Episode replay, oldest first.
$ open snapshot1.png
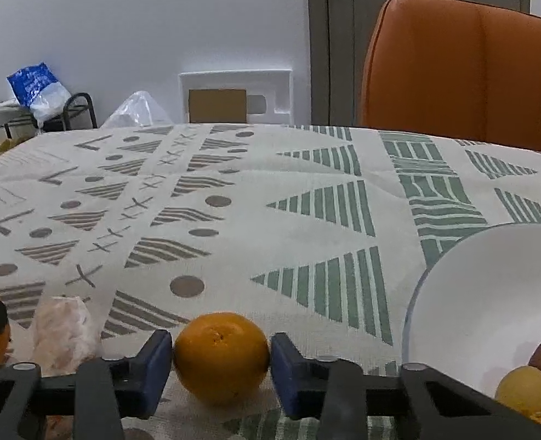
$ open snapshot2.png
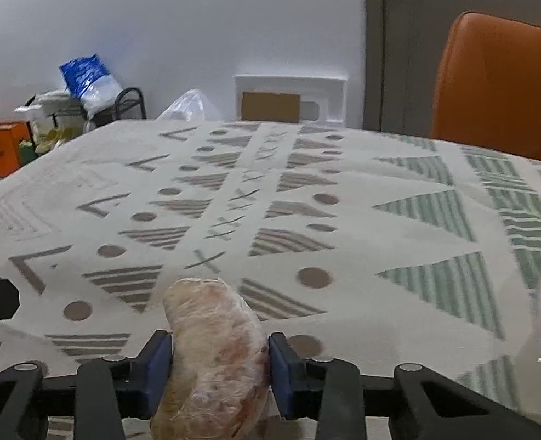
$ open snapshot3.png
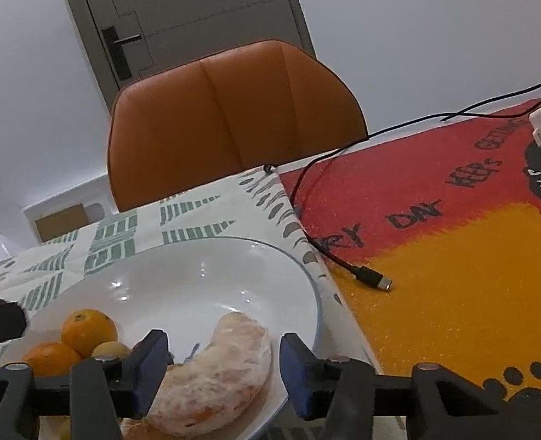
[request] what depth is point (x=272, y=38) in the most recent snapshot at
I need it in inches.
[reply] 62.8
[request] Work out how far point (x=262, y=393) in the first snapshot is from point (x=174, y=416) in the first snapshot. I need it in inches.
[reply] 1.5
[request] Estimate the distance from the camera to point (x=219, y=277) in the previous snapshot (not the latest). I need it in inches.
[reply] 9.0
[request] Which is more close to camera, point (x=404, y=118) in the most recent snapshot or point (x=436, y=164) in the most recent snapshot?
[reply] point (x=436, y=164) in the most recent snapshot
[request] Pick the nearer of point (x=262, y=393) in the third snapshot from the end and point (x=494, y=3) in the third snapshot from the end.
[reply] point (x=262, y=393) in the third snapshot from the end
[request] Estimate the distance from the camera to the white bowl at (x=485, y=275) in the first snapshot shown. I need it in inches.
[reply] 7.3
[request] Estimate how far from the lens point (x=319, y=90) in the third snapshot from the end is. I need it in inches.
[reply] 62.0
